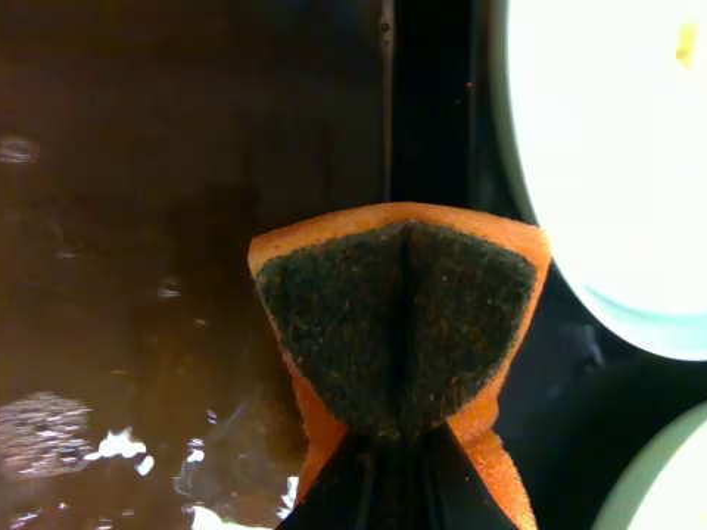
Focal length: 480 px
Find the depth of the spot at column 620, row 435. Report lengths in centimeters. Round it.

Approx. 16 cm.

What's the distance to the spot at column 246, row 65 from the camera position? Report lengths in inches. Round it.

Approx. 5 in.

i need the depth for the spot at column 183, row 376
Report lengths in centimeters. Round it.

Approx. 12 cm.

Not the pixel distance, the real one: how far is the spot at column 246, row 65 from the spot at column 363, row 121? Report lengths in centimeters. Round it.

Approx. 3 cm.

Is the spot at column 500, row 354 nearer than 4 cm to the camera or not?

No.

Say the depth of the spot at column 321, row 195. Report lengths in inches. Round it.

Approx. 5 in.

